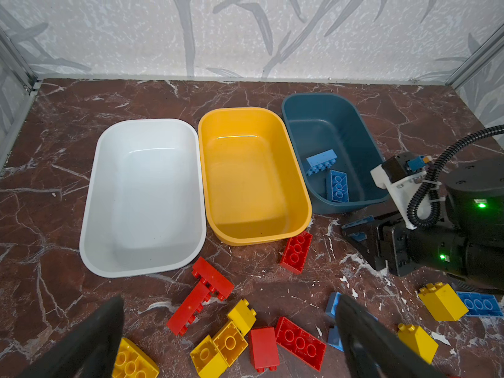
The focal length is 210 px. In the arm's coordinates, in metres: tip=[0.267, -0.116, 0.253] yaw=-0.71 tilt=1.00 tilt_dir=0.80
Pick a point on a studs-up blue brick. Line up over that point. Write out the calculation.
Studs-up blue brick: at (319, 162)
Spot straight below the gripper: (211, 319)
Error right in the image ≈ 0.199 m
Error up in the image ≈ 0.244 m
Image right, in the arm's axes = (cos(yaw), sin(yaw)) = (cos(-0.71), sin(-0.71)) = (0.758, -0.652)
Image up, in the arm's axes = (-sin(yaw), cos(yaw)) = (0.652, 0.758)
Move = error right × image right + error up × image up = 0.199 × (0.758, -0.652) + 0.244 × (0.652, 0.758) = (0.310, 0.055) m
Target = tip + move = (0.267, -0.116) + (0.310, 0.055) = (0.577, -0.061) m
Distance to move = √(0.310² + 0.055²) = 0.315 m
Lined up to begin with (within 0.02 m)? 0.315 ≥ 0.02, so no
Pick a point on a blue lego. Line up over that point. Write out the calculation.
Blue lego: at (336, 183)
Spot straight below the gripper: (211, 319)
Error right in the image ≈ 0.231 m
Error up in the image ≈ 0.209 m
Image right, in the arm's axes = (cos(yaw), sin(yaw)) = (cos(-0.71), sin(-0.71)) = (0.758, -0.652)
Image up, in the arm's axes = (-sin(yaw), cos(yaw)) = (0.652, 0.758)
Move = error right × image right + error up × image up = 0.231 × (0.758, -0.652) + 0.209 × (0.652, 0.758) = (0.311, 0.008) m
Target = tip + move = (0.267, -0.116) + (0.311, 0.008) = (0.578, -0.108) m
Distance to move = √(0.311² + 0.008²) = 0.311 m
Lined up to begin with (within 0.02 m)? 0.311 ≥ 0.02, so no
